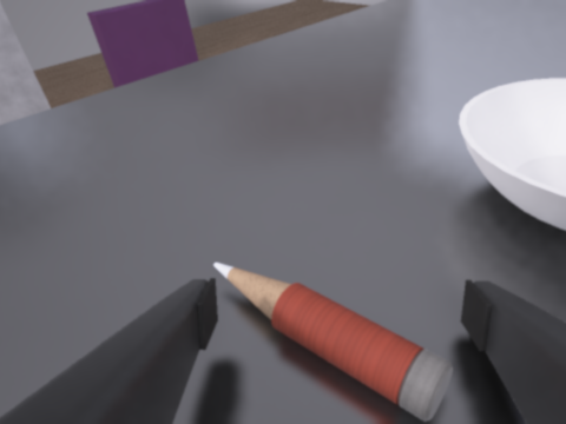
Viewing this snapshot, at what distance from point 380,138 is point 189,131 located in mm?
132

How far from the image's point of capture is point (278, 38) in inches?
18.51

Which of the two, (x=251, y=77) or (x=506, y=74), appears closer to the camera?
(x=506, y=74)

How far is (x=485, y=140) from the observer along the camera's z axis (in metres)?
0.201

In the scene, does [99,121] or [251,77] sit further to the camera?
[251,77]

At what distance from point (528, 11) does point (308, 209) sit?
0.453 meters

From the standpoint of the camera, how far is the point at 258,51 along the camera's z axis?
0.435 meters

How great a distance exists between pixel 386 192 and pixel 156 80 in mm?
271

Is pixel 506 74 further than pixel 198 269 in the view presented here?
Yes

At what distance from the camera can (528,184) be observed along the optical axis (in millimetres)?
142

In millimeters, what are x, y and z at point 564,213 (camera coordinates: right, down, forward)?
(101, 1, 141)

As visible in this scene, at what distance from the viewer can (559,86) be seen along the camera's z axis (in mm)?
211

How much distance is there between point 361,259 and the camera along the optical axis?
0.171 meters

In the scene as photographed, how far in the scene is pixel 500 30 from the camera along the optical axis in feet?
1.369

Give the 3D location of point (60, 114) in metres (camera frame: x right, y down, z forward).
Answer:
(-0.176, -0.077, 0.341)

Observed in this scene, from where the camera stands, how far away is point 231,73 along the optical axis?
38.4 centimetres

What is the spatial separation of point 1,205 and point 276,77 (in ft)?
0.744

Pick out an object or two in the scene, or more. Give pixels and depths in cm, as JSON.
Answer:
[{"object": "marker", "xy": [349, 342], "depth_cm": 12.1}]
